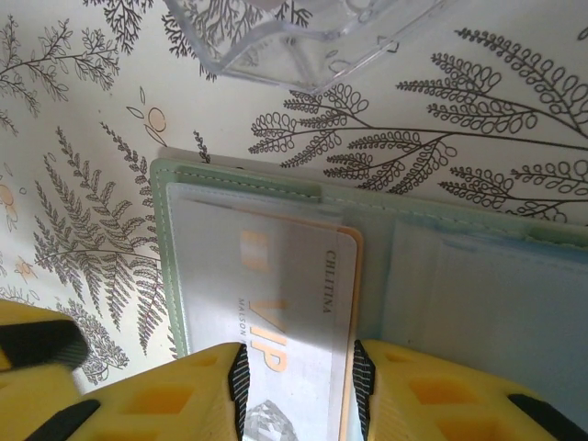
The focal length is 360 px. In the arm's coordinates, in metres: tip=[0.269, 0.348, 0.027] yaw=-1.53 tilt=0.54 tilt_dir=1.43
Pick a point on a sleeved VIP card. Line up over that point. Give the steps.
Sleeved VIP card: at (275, 303)
Where the gripper would land: (310, 346)
Error right in the picture: about -0.011 m
Error up in the picture: about 0.010 m
Picture right, in the arm's axes = (cos(yaw), sin(yaw)) = (cos(-1.53), sin(-1.53)) = (0.041, -0.999)
Picture up, in the arm's axes = (-sin(yaw), cos(yaw)) = (0.999, 0.041)
Move = error right * picture right + error up * picture up = -0.011 * (0.041, -0.999) + 0.010 * (0.999, 0.041) = (0.010, 0.011) m
Goal = tip + move = (0.269, 0.348) + (0.010, 0.011) = (0.279, 0.359) m
Length of the move = sqrt(0.010^2 + 0.011^2) = 0.015 m
Already lined up (within 0.02 m)? 0.015 < 0.02, so yes
